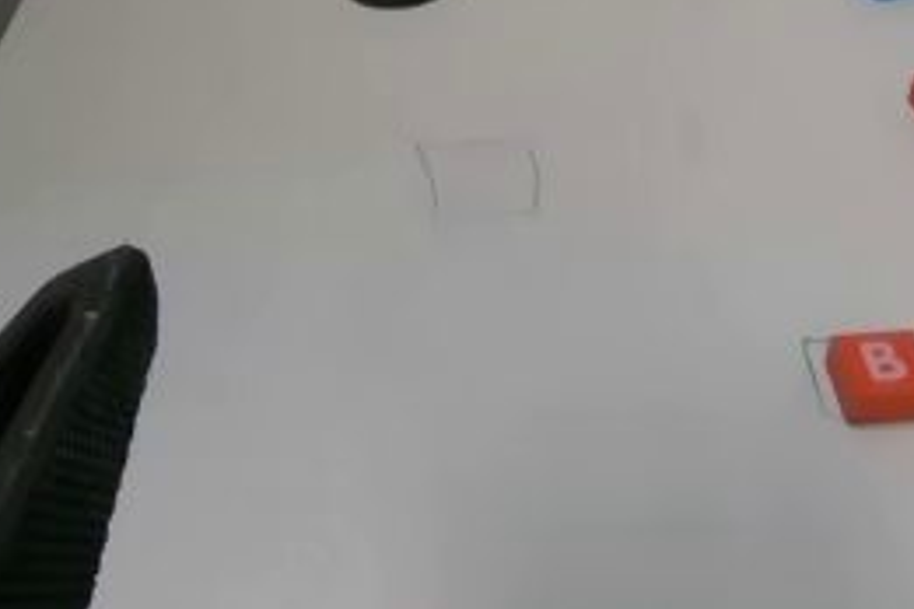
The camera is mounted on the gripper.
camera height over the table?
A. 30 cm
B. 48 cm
A. 30 cm
